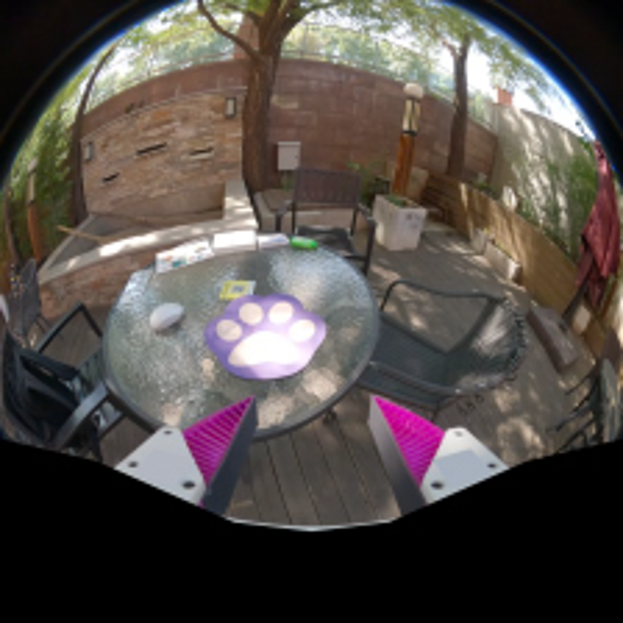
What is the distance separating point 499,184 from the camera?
130.18 inches

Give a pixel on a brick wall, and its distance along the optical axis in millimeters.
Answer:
[168, 140], 2139 millimeters

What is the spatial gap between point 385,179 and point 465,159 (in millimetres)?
1757

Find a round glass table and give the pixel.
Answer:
(209, 357)

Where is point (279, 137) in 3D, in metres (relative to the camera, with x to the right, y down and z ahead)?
(-0.469, -2.500, 2.838)

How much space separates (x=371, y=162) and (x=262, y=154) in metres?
1.86

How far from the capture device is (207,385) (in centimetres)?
42.3

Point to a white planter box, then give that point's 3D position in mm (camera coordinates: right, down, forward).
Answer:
(399, 218), at (884, -939, 2240)

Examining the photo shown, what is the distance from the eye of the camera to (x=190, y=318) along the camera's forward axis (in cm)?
55.0

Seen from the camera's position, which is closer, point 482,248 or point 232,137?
point 232,137

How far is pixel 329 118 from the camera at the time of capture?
2.80m

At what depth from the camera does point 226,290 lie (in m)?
0.64

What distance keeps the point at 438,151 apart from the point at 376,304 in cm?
469.2

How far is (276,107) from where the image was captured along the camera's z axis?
2.47 metres

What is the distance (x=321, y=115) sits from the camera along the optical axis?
2733mm

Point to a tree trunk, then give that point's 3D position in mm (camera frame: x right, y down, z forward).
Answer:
(260,112), at (-656, -2501, 2236)

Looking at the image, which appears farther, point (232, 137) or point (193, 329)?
point (232, 137)

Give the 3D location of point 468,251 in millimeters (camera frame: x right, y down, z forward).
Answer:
(2183, -824, 2810)

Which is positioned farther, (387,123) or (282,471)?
(387,123)

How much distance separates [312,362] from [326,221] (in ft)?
8.00

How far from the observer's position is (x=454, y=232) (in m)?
3.33
